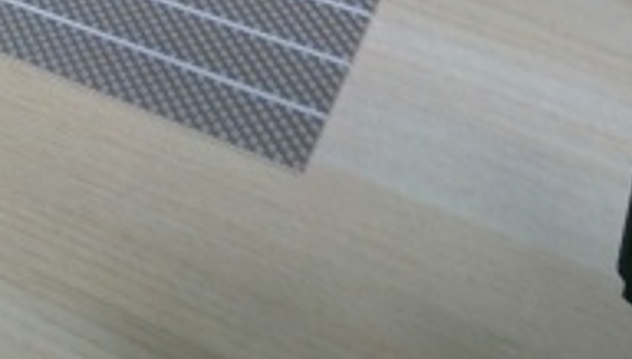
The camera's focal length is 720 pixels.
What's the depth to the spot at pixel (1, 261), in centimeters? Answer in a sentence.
The camera depth at the spot at pixel (1, 261) is 13.2 cm.
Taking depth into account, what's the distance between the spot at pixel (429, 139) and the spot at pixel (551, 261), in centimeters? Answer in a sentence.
Measured point to point, the spot at pixel (429, 139) and the spot at pixel (551, 261) are 3.0 cm apart.
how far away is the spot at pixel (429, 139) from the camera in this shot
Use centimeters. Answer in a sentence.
Relative to the camera, the spot at pixel (429, 139) sits at a depth of 14.2 cm.
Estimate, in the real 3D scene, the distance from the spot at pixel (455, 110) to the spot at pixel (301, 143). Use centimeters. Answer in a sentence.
Going straight from the spot at pixel (455, 110) to the spot at pixel (301, 143) covers 3.1 cm.
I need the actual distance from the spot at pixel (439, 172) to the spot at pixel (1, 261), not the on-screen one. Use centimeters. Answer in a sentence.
distance from the spot at pixel (439, 172) to the spot at pixel (1, 261) is roughly 8.5 cm
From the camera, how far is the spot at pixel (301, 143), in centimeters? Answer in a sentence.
Along the camera's viewing axis, the spot at pixel (301, 143) is 14.1 cm out.
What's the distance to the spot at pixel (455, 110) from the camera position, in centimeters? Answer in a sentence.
From the look of it, the spot at pixel (455, 110) is 14.5 cm from the camera.
